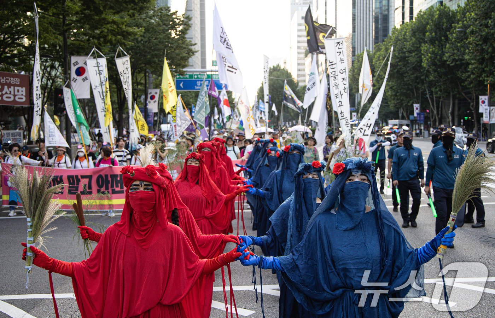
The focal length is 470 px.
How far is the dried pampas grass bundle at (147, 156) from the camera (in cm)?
682.8
